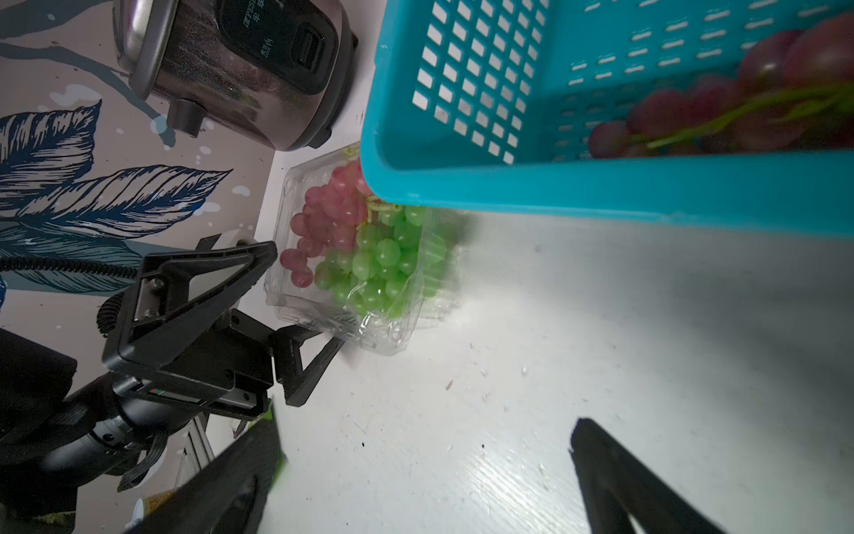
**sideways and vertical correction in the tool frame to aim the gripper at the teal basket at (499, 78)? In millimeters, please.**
right 42 mm and up 100 mm

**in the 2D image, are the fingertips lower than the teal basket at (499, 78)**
yes

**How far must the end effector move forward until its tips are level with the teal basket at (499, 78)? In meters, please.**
approx. 0.14 m

